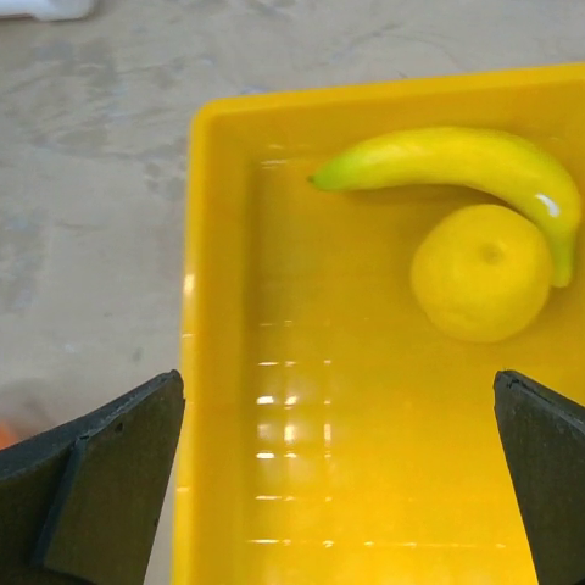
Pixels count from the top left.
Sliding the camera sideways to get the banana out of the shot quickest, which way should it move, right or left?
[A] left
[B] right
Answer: A
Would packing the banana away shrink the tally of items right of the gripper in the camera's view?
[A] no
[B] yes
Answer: B
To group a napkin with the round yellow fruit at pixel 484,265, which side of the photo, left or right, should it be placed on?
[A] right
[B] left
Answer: A
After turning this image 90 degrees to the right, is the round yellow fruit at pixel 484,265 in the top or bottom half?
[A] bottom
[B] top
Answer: A
